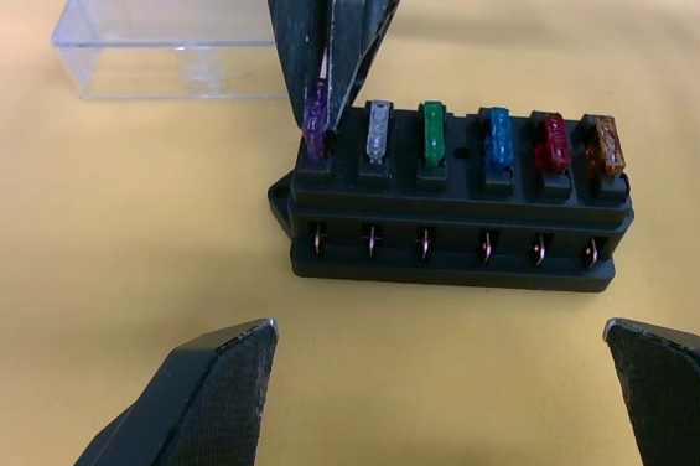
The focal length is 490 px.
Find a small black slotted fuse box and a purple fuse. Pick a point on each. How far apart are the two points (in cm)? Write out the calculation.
Small black slotted fuse box: pixel (488, 198), depth ≈ 12.6 cm
Purple fuse: pixel (315, 117), depth ≈ 12.1 cm
Difference across the image ≈ 4.8 cm
Depth difference = 12.6 - 12.1 = 0.5 cm
Total distance = sqrt(difference across the image^2 + depth difference^2) = sqrt(4.8^2 + 0.5^2) = 4.8 cm
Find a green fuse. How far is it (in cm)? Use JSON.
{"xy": [434, 108], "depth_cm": 13.2}
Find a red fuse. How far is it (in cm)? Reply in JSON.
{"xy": [603, 151], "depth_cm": 12.8}
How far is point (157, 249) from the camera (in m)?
0.148
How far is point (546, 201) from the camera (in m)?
0.127
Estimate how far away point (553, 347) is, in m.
0.133
